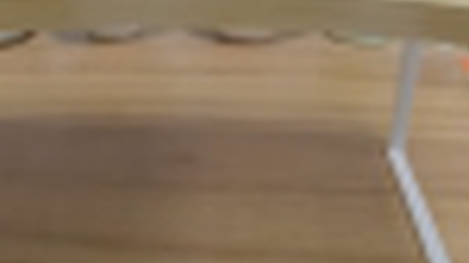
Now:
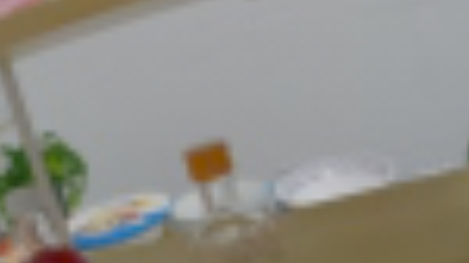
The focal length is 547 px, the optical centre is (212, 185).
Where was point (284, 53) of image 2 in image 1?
out of view
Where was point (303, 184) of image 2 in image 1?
out of view
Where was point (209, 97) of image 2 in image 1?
out of view
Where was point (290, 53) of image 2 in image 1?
out of view
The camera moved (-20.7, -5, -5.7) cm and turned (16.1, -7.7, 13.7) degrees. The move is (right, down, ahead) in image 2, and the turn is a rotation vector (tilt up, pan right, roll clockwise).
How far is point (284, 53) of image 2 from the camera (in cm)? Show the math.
Same point in image 1: out of view, so can't triangulate
Estimated depth ~ 196.2 cm
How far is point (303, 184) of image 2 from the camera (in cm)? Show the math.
Same point in image 1: out of view, so can't triangulate
Estimated depth ~ 66.6 cm
